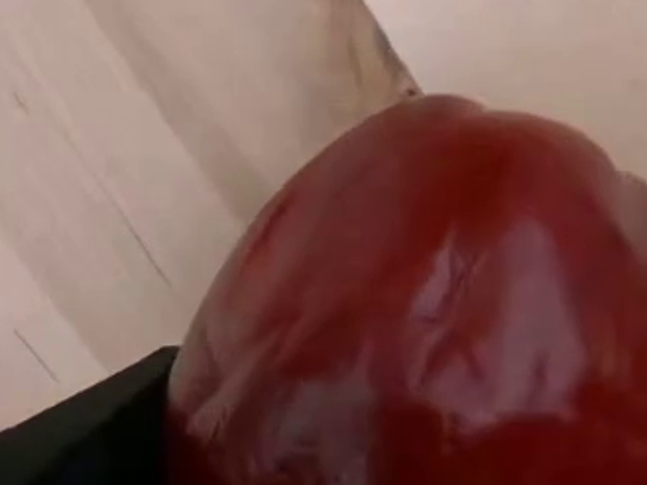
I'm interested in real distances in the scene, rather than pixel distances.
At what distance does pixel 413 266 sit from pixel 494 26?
7.1 centimetres

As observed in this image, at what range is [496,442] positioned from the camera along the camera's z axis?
0.064 meters

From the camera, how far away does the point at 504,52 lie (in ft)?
0.393

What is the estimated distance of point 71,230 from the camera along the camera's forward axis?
0.460 ft

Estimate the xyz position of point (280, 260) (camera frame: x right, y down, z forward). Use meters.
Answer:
(-0.005, 0.002, 0.077)

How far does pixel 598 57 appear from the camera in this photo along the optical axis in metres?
0.117

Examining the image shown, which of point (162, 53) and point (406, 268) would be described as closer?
point (406, 268)

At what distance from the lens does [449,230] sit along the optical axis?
68 millimetres

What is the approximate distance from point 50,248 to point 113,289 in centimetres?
1.6

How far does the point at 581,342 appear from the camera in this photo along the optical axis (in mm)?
67

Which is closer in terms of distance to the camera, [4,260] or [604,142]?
[604,142]

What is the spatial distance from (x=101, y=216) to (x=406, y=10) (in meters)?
0.076

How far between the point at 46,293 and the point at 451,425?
0.109 m

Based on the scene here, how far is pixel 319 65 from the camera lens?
4.94 inches

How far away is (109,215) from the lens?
138mm

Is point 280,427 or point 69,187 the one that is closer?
point 280,427

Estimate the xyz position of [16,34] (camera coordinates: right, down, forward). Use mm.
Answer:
(-62, -42, 134)
